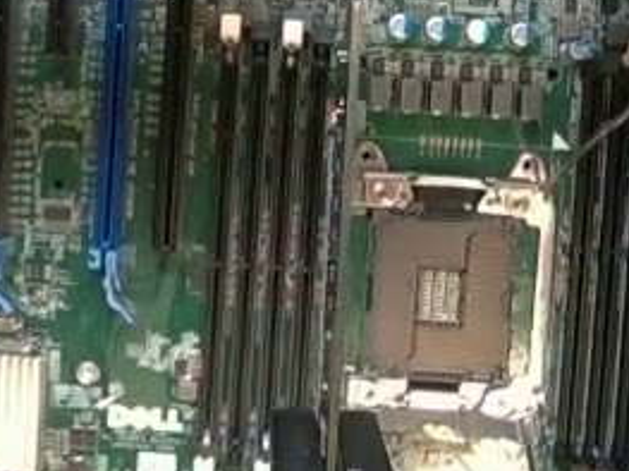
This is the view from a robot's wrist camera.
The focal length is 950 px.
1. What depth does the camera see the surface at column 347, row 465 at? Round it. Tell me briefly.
Somewhere near 13 cm.
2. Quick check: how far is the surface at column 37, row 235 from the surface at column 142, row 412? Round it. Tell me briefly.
It comes to 7 cm.
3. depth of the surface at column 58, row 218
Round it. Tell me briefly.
It's roughly 33 cm from the lens.
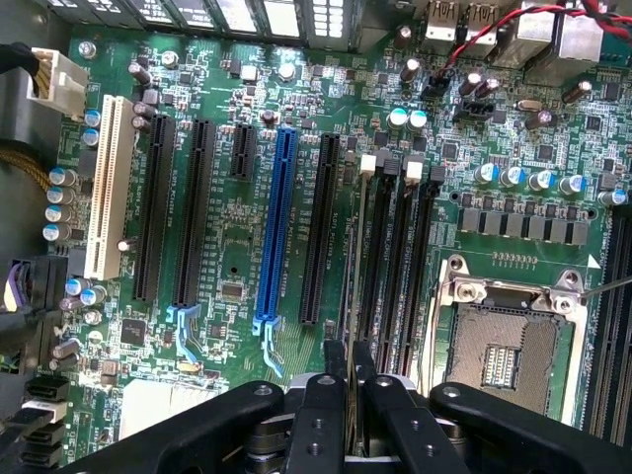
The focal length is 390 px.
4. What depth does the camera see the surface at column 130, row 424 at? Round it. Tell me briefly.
Somewhere near 19 cm.
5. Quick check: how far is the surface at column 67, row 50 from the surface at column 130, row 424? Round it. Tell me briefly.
It comes to 19 cm.
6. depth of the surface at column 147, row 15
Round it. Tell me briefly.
It's roughly 18 cm from the lens.
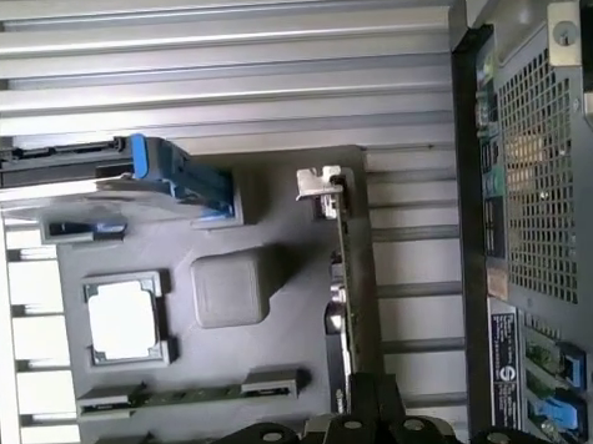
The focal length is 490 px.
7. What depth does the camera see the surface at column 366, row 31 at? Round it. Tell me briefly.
Somewhere near 34 cm.
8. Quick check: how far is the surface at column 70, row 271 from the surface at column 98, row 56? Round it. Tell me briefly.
It comes to 15 cm.
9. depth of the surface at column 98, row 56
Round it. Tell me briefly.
It's roughly 36 cm from the lens.
